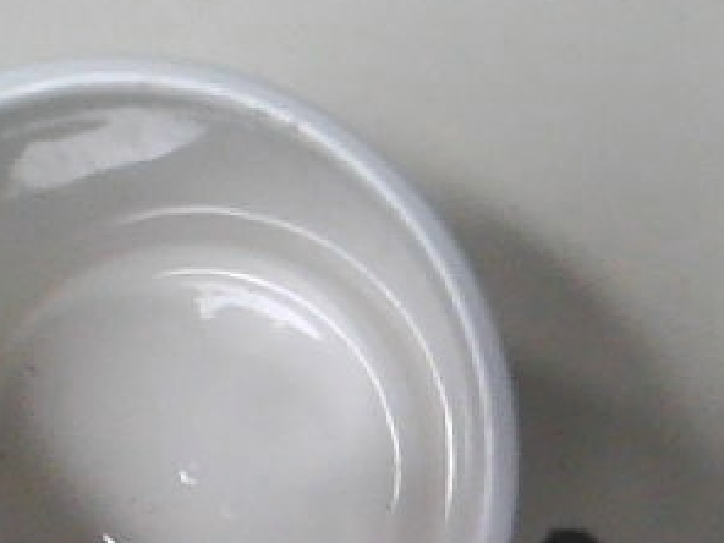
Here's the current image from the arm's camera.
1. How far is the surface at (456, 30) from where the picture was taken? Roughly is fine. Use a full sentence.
The surface at (456, 30) is at a depth of 24 cm.
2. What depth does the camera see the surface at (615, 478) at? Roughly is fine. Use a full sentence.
Seen from the camera, the surface at (615, 478) lies at a depth of 22 cm.
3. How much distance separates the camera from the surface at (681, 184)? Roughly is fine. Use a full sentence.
The distance from the camera to the surface at (681, 184) is 23 cm.
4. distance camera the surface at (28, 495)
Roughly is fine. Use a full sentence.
In this image, the depth of the surface at (28, 495) is roughly 22 cm.
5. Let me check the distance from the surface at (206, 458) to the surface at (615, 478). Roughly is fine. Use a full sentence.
The distance of the surface at (206, 458) from the surface at (615, 478) is about 8 cm.
